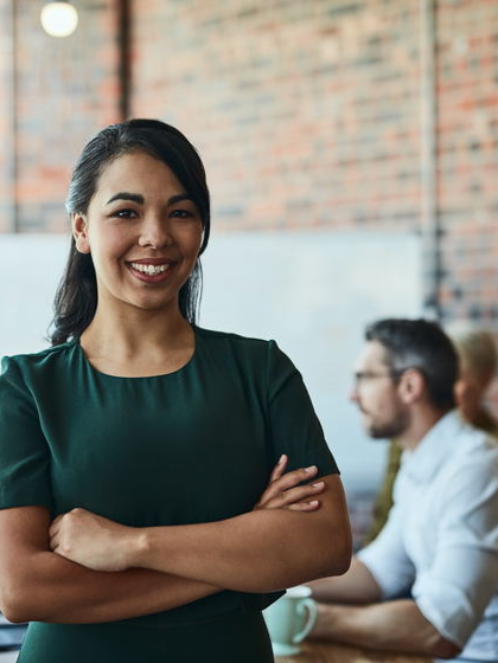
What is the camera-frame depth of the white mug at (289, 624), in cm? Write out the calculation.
Edge pixels: (290, 588), (290, 655)
True size across the line of sight ~ 12.8 cm
Size in pixels = 655 - 588 = 67 px
Focal length ~ 710 px
Depth = focal length * true size / size in pixels = 710 * 12.8 / 67 = 135.6 cm
